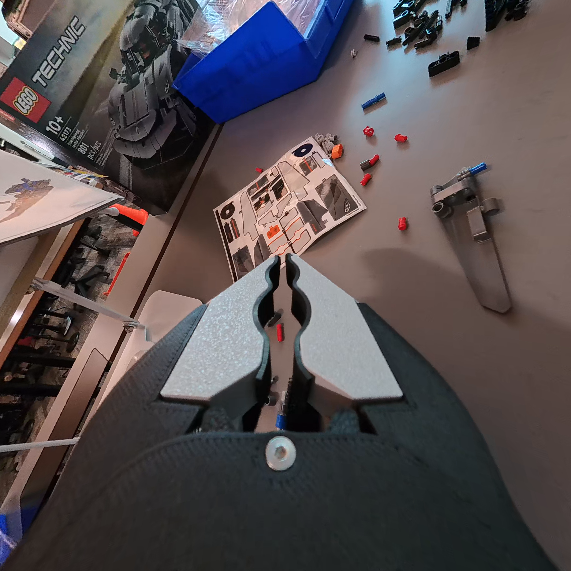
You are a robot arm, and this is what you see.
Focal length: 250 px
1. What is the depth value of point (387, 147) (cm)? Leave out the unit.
22.9
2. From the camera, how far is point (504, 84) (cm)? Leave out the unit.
18.6
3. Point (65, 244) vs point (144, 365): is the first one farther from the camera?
yep
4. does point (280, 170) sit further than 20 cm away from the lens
yep
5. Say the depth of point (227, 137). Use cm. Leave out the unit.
46.9
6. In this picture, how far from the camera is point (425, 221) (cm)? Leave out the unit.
18.3
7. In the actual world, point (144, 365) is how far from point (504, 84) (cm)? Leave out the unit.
29.3
